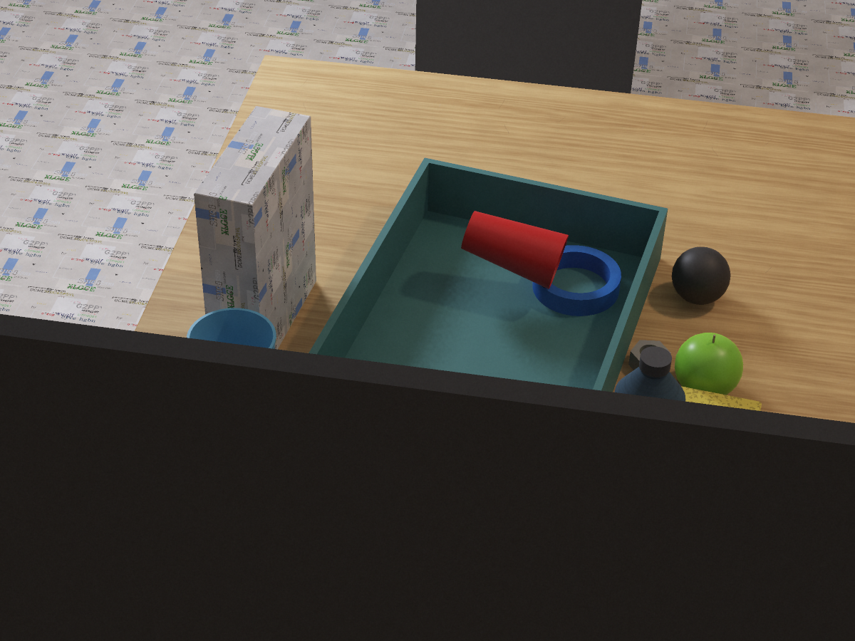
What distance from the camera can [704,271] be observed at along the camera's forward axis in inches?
69.31

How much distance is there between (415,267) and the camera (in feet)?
6.047

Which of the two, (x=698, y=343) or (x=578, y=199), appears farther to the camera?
(x=578, y=199)

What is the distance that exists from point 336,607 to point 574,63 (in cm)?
235.5

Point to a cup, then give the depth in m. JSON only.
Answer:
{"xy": [516, 246], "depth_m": 1.744}

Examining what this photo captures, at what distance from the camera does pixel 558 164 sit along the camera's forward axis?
2.014 metres

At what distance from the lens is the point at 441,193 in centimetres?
190.5

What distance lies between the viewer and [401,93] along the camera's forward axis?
2.135 meters

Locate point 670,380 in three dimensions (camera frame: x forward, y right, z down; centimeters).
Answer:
(149.8, 23.3, 5.8)

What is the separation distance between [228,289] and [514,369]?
1.065 feet

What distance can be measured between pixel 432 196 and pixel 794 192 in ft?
1.519

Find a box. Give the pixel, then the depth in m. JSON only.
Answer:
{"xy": [260, 220], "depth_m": 1.584}

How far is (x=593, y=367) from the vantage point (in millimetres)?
1717

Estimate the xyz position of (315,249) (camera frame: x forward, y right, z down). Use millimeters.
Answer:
(1794, -129, -81)

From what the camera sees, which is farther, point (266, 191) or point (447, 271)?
point (447, 271)

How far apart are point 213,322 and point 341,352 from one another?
15.5 cm

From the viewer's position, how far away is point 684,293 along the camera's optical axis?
1779 millimetres

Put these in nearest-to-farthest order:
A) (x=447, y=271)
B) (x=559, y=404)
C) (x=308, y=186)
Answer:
(x=559, y=404) < (x=308, y=186) < (x=447, y=271)

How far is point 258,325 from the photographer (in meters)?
1.624
